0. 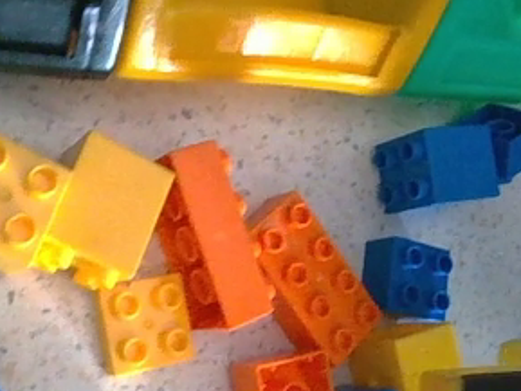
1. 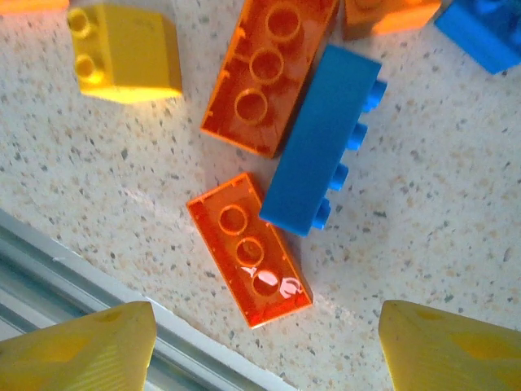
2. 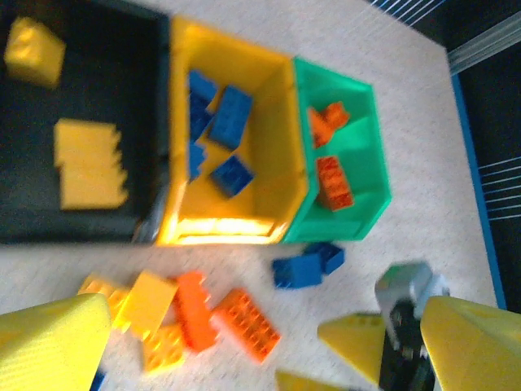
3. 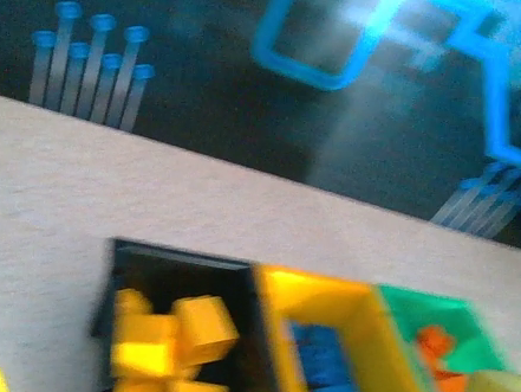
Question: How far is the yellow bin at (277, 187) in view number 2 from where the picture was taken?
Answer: 306 mm.

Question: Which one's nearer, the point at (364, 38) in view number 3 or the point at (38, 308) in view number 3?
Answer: The point at (38, 308) in view number 3.

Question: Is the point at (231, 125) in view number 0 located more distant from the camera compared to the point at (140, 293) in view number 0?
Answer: Yes.

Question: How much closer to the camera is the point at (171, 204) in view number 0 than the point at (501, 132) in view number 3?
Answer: 423 mm.

